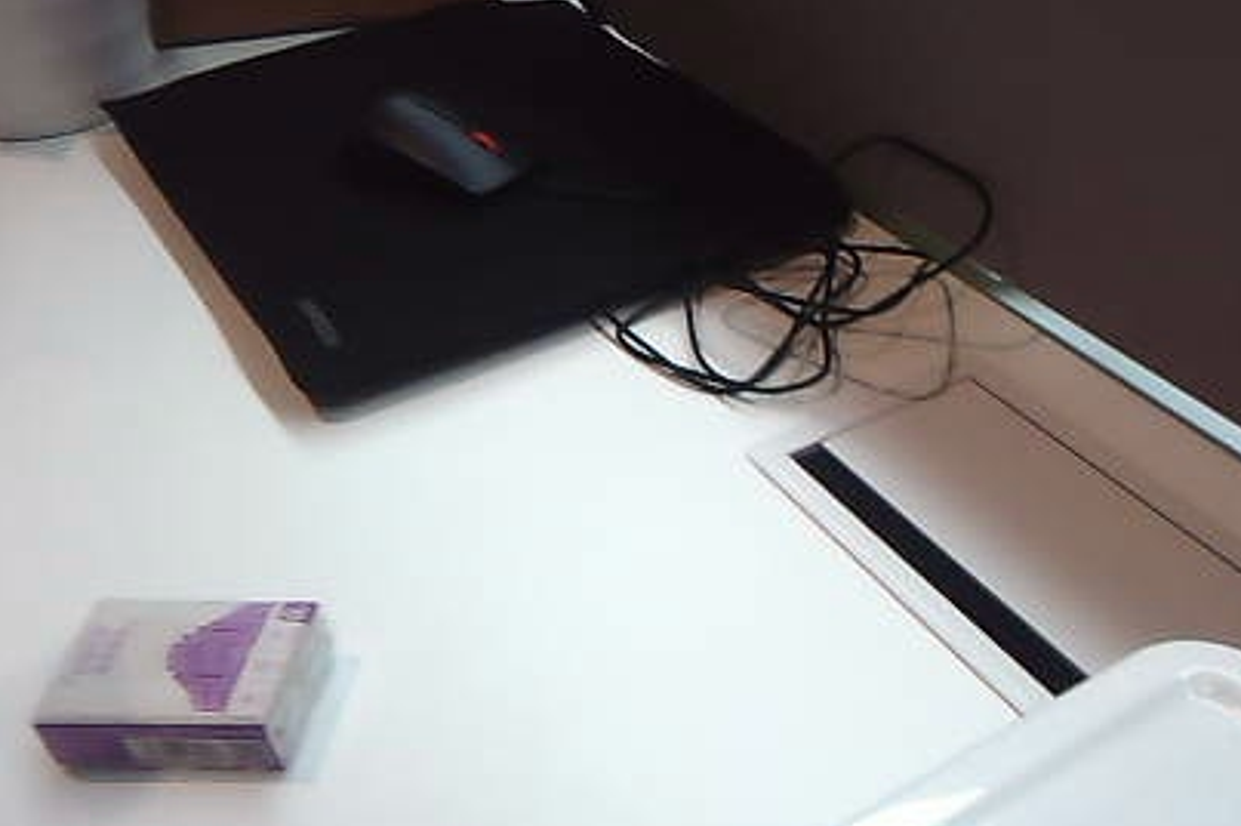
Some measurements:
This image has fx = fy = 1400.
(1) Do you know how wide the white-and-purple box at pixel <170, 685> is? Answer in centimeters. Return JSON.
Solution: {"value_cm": 5.5}
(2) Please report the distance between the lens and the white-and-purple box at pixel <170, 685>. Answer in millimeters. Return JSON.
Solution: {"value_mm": 435}
